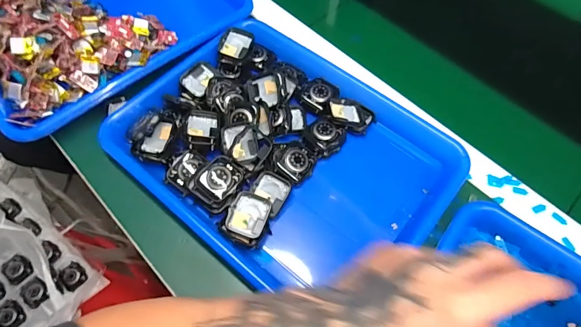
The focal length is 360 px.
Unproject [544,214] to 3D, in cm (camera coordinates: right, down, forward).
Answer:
(26.6, 5.3, 38.0)

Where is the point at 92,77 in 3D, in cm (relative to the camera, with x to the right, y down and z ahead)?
(-23.2, -10.0, 42.5)

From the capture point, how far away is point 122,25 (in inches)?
17.39

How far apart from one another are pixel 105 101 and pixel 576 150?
0.539 metres

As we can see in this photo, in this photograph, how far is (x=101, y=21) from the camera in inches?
17.27

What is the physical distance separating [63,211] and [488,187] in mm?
1179

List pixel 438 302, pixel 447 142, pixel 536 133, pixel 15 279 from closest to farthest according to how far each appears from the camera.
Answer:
pixel 438 302 < pixel 447 142 < pixel 536 133 < pixel 15 279

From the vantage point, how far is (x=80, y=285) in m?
0.613

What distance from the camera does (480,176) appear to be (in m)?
0.401

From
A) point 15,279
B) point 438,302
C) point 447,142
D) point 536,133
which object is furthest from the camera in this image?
point 15,279

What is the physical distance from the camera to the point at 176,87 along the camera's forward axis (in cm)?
42.4

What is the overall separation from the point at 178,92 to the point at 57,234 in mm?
431

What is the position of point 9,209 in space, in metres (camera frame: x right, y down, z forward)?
(-0.511, 0.084, 0.660)

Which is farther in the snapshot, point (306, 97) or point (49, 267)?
point (49, 267)

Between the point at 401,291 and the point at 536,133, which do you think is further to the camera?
the point at 536,133

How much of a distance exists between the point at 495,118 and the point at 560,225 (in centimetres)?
15.2

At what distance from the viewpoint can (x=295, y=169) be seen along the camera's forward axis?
38.0 cm

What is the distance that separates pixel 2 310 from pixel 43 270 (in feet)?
0.257

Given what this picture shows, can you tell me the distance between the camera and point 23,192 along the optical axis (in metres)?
0.700

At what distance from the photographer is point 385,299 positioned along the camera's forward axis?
8.34 inches

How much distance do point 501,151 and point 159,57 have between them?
434 mm

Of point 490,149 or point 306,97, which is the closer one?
point 306,97

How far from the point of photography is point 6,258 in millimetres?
612
